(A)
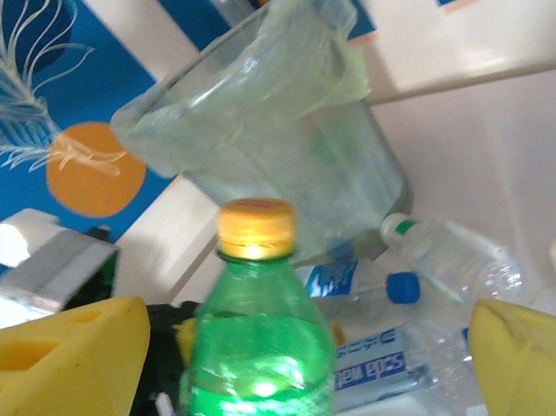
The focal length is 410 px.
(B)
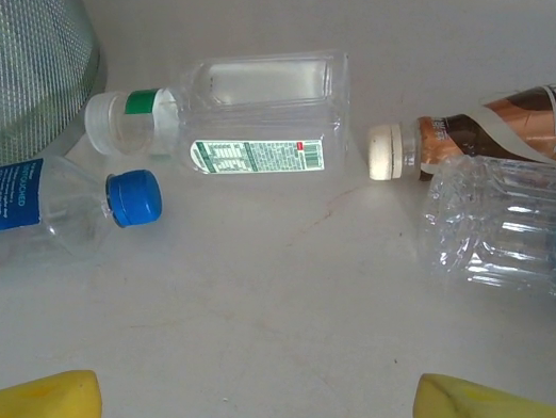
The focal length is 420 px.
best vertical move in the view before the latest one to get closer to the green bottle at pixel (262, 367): down
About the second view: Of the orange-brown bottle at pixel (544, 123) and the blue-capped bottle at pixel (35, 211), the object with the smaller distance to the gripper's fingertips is the blue-capped bottle.
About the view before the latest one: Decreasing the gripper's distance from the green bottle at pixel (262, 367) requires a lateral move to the left.
